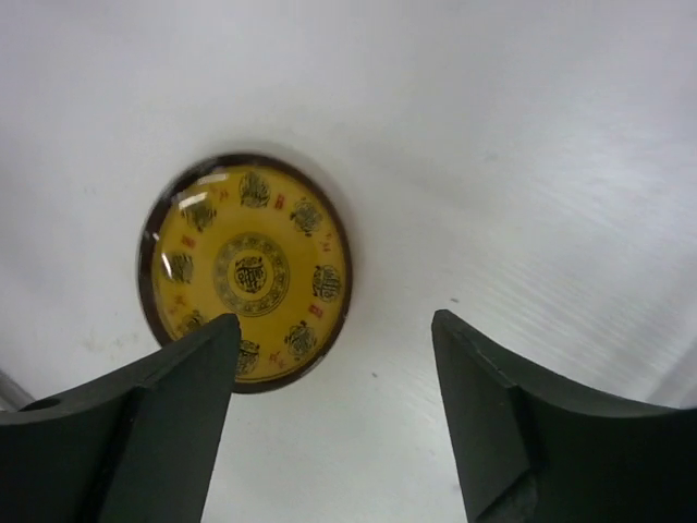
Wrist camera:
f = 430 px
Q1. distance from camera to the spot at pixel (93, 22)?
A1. Depth: 29.8 cm.

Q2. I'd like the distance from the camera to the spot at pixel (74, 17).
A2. About 30.2 cm.

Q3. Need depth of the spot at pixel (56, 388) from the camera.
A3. Depth: 37.6 cm.

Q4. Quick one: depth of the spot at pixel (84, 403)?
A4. I'd say 7.4 cm.

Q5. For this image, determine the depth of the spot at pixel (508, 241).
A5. The camera is 23.3 cm from the spot at pixel (508, 241).

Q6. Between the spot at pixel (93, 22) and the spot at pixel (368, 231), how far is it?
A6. That's roughly 24.6 cm.

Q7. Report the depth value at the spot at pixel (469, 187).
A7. Around 23.5 cm.

